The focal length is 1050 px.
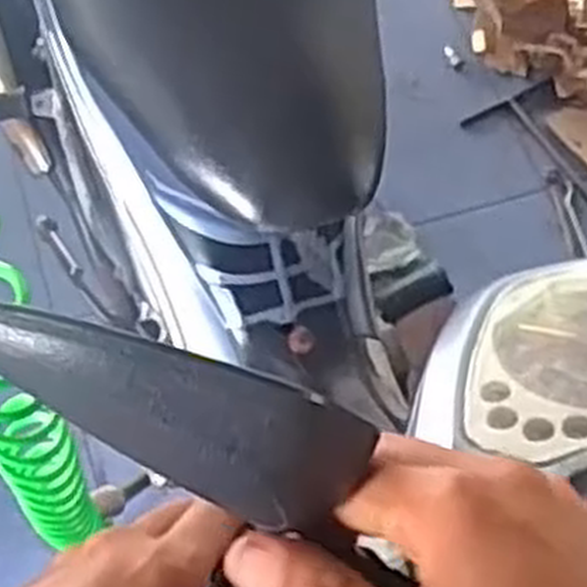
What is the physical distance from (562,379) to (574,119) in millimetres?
1456

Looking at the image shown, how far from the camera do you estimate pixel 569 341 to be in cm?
50.9

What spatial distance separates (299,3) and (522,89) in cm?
104.8

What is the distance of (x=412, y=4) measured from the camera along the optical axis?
1.886 meters

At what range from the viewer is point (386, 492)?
33.9cm

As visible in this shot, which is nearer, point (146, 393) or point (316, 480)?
point (146, 393)

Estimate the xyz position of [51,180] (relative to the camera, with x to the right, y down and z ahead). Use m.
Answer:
(-0.325, -0.152, 1.379)

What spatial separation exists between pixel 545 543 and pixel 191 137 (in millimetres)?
625

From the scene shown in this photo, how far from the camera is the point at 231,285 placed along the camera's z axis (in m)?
1.073

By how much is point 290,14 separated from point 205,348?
36.7 cm

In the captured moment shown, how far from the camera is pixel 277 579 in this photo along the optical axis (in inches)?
13.21

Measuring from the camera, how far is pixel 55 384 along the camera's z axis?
0.298 meters

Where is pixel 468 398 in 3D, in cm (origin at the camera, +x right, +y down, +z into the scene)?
(7.5, 4.5, 48.0)

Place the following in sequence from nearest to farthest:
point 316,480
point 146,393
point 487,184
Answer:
point 146,393
point 316,480
point 487,184

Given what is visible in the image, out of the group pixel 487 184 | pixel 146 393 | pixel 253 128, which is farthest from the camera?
pixel 487 184

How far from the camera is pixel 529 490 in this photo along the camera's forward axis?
12.97 inches

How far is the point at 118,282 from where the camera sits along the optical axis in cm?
131.3

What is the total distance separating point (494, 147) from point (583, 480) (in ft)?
4.666

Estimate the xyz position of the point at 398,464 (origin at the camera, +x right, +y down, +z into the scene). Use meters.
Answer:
(0.032, 0.053, 0.344)

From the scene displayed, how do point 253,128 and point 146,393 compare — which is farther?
point 253,128

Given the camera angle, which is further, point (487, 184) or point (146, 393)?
point (487, 184)

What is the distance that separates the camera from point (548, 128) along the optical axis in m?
1.845

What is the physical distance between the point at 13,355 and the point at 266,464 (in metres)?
0.079
